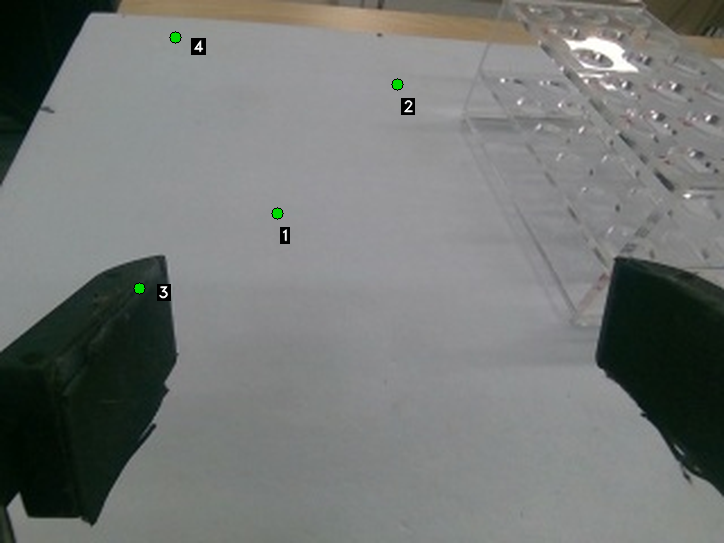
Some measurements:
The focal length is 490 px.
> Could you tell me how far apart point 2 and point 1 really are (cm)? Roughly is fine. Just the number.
15
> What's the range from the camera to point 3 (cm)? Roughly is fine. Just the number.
8
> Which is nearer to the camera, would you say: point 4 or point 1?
point 1
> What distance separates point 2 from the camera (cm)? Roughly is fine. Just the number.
32
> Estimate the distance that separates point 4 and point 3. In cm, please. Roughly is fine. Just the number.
30
